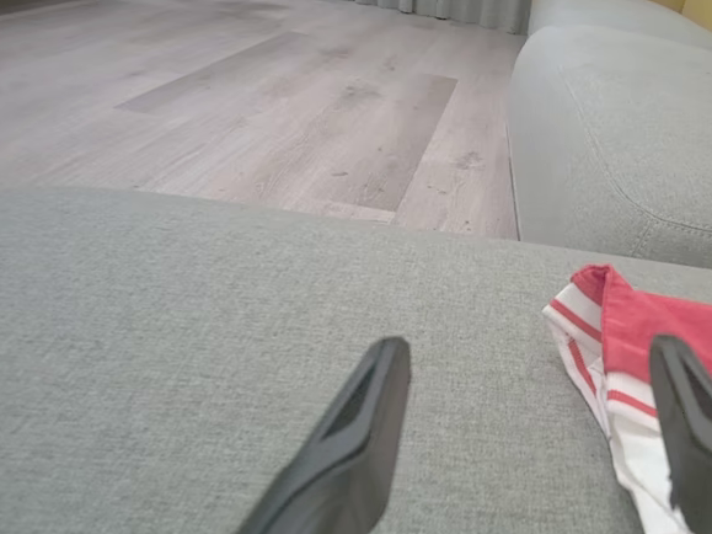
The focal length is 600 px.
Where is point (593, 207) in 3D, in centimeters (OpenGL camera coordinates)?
(23.1, 6.2, -56.5)

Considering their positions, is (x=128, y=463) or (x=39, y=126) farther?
(x=39, y=126)

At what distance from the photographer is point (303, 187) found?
129.4cm

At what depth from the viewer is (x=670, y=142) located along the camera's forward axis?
0.590 metres

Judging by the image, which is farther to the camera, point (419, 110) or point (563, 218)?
point (419, 110)

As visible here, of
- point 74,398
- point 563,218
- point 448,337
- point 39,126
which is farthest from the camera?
point 39,126

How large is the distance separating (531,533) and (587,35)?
123.3 centimetres

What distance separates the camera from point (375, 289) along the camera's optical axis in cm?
27.8

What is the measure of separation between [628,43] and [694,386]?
1.214m

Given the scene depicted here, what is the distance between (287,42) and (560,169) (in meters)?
1.940

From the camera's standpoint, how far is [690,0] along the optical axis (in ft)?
7.236

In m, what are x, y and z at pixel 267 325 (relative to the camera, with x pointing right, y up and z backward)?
(-0.033, -0.023, -0.251)

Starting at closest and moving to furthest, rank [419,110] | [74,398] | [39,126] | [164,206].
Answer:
1. [74,398]
2. [164,206]
3. [39,126]
4. [419,110]

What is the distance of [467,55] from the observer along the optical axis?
2.632 m

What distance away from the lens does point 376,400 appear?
89mm

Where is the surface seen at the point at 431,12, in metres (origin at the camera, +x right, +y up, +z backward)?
(0.420, 1.422, -3.451)

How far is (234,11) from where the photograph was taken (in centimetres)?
285.2

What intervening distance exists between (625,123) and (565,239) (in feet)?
0.567

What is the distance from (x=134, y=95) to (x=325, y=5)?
1889 millimetres

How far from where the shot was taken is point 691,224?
1.561 ft

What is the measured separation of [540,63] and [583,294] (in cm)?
101.7

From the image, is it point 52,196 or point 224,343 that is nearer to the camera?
point 224,343

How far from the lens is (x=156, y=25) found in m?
2.444
